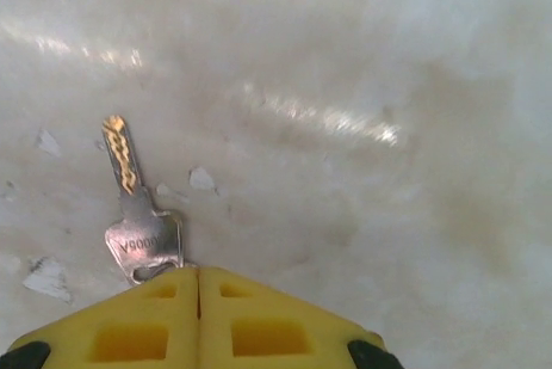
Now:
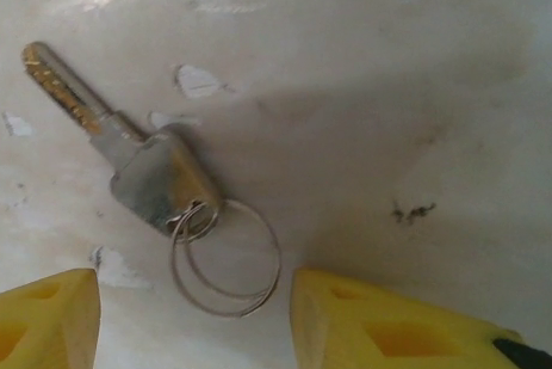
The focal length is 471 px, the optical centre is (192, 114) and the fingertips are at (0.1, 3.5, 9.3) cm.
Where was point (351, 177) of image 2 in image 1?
[253, 268]
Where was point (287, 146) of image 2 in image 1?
[230, 237]
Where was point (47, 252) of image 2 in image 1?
out of view
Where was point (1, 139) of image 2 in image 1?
[23, 144]
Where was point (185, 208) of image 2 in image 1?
[157, 262]
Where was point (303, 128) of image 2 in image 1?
[243, 231]
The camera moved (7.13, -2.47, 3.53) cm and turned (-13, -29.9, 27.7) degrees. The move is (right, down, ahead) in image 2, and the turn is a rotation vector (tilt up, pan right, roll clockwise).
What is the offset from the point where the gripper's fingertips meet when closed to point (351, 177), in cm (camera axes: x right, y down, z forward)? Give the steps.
Same point in image 1: (253, 268)
Lens distortion: small
Corrected for the turn = (253, 268) rotated by (13, 29.9, -27.7) degrees = (591, 59)
Disparity in x = 591 − 351 = 240 px
Pixels from centre = 591 − 192 = 399 px
Depth = (focal length × move right − pixels from centre × move ahead) ÷ disparity = (471 × 7.13 − 399 × 3.53) ÷ 240 = (3358.23 − 1408.47) ÷ 240 = 1949.76 ÷ 240 = 8.1 cm
Right of the camera = (x − centre x) × depth ÷ focal length = (351 − 192) × 8.1 ÷ 471 = 2.7 cm
Down from the camera = (y − centre y) × depth ÷ focal length = (177 − 114) × 8.1 ÷ 471 = 1.1 cm
Offset = (right, down, depth) − fingertips = (2.7, 1.1, 8.1) − (0.1, 3.5, 9.3) = (2.6, -2.4, -1.2) cm
Between the fingers? no
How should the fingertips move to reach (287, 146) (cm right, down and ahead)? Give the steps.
Same point in image 1: (230, 237)
Lens distortion: small
Corrected for the turn = (230, 237) rotated by (13, 29.9, -27.7) degrees = (542, 39)
Disparity in x = 542 − 287 = 255 px
Pixels from centre = 542 − 192 = 350 px
Depth = (focal length × move right − pixels from centre × move ahead) ÷ disparity = (471 × 7.13 − 350 × 3.53) ÷ 255 = (3358.23 − 1235.5) ÷ 255 = 2122.73 ÷ 255 = 8.3 cm
Right of the camera = (x − centre x) × depth ÷ focal length = (287 − 192) × 8.3 ÷ 471 = 1.7 cm
Down from the camera = (y − centre y) × depth ÷ focal length = (146 − 114) × 8.3 ÷ 471 = 0.6 cm
Offset = (right, down, depth) − fingertips = (1.7, 0.6, 8.3) − (0.1, 3.5, 9.3) = (1.6, -2.9, -1.0) cm
Between the fingers? no
